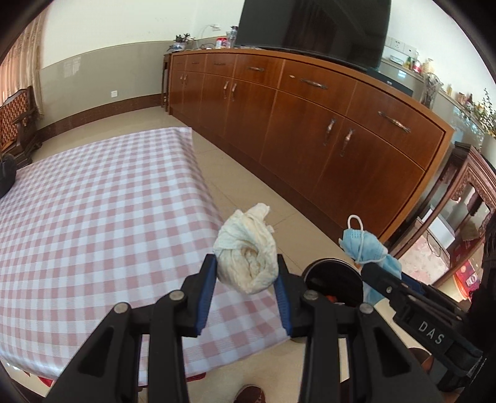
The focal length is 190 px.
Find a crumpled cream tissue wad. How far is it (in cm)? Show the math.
Position in the image: (246, 256)
Edge pixels: (215, 255), (276, 245)
Apparent span = √((276 − 215)² + (255 − 245)²) = 62 px
Physical span ≈ 3.7 cm
Distance = focal length × physical span / apparent span = 190 × 3.7 / 62 = 11.3 cm
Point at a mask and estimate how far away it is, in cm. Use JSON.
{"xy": [369, 248], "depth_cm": 13.0}
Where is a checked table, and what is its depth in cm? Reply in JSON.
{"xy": [93, 217], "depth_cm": 21.5}
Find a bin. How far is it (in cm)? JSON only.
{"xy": [333, 281], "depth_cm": 53.9}
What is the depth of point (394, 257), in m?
0.63
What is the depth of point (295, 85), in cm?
71.3
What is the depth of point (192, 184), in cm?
29.9
